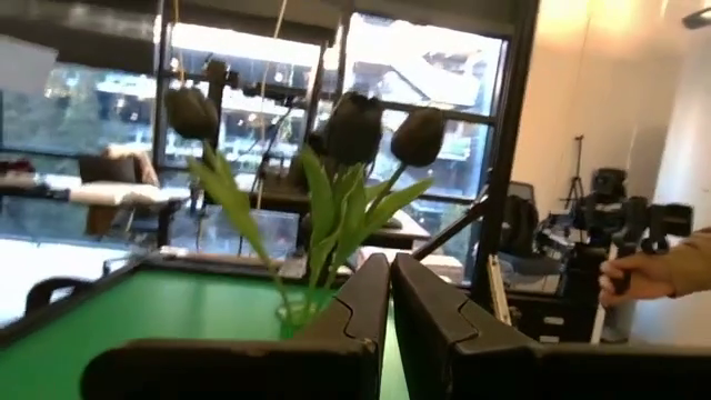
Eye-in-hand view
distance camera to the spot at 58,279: 57.9 centimeters.
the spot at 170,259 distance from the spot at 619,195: 102.9 centimeters.
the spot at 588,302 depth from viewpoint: 82.5 centimeters.
